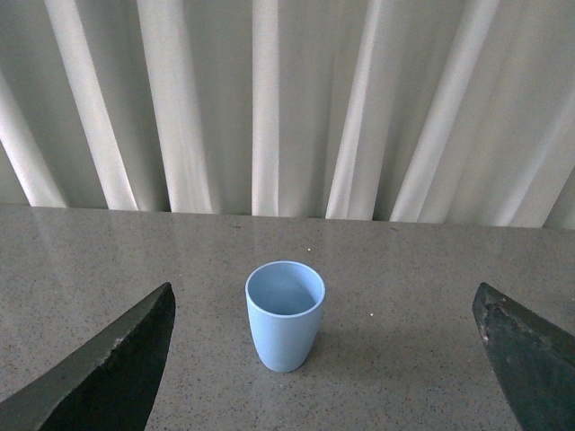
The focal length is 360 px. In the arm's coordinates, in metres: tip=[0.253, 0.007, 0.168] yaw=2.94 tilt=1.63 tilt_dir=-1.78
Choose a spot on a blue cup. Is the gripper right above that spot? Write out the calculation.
Blue cup: pixel (284, 291)
Where the gripper would land: below the image
Offset right in the image ≈ -0.005 m
Offset up in the image ≈ 0.241 m
Image right, in the arm's axes = (cos(yaw), sin(yaw)) = (cos(2.94), sin(2.94)) = (-0.980, 0.200)
Image up, in the arm's axes = (-sin(yaw), cos(yaw)) = (-0.200, -0.980)
Move = offset right * image right + offset up * image up = -0.005 * (-0.980, 0.200) + 0.241 * (-0.200, -0.980) = (-0.043, -0.237) m
Target = tip + move = (0.253, 0.007) + (-0.043, -0.237) = (0.210, -0.230) m
Length of the move = sqrt((-0.043)^2 + (-0.237)^2) = 0.241 m
Lined up (within 0.02 m)? 0.241 >= 0.02, so no
